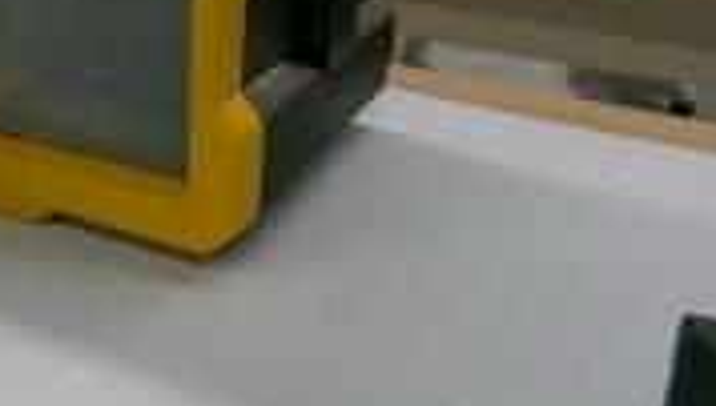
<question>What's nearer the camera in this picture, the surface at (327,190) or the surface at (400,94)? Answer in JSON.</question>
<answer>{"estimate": "surface at (327,190)"}</answer>
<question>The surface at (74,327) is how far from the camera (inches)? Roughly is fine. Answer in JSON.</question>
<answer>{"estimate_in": 10}</answer>
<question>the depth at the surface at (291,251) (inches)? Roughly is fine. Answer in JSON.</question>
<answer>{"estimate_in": 12}</answer>
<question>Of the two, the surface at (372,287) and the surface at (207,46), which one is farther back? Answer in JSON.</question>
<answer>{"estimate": "surface at (372,287)"}</answer>
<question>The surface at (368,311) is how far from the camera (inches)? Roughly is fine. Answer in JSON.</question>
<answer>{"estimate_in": 11}</answer>
